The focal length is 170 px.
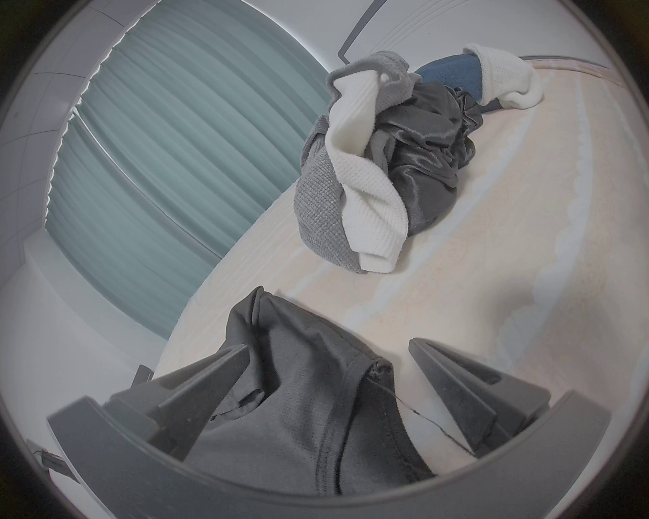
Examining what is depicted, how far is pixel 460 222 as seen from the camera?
0.336 ft

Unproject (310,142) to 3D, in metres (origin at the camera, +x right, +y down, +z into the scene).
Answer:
(-0.015, -0.133, 0.177)

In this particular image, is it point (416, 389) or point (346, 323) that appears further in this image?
point (346, 323)

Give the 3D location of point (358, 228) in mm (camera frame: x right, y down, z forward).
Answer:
(25, -22, 120)

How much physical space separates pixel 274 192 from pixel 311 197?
4.350 feet

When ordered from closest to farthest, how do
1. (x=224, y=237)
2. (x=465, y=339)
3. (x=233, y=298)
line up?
(x=465, y=339), (x=233, y=298), (x=224, y=237)

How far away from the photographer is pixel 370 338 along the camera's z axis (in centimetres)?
9.9

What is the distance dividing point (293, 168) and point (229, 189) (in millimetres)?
529

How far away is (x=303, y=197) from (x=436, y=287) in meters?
0.116

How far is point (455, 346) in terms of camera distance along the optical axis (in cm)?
6.5

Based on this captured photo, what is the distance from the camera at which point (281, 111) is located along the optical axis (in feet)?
3.440

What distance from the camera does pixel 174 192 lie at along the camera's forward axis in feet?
3.620

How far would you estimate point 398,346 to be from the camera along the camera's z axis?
84 mm

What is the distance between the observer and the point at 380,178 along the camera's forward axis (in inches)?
4.30

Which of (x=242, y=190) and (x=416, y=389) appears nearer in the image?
(x=416, y=389)

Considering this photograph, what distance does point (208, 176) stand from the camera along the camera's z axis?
1.133 metres

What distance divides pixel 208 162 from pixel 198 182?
18.1 centimetres

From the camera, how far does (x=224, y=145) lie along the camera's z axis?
1062 millimetres

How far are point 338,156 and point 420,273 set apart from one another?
0.294ft

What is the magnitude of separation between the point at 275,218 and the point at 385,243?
1.663 feet

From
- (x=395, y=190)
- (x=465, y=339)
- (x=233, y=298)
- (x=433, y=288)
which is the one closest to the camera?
(x=465, y=339)

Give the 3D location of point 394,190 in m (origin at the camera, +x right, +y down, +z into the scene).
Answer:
(0.048, -0.047, 0.110)
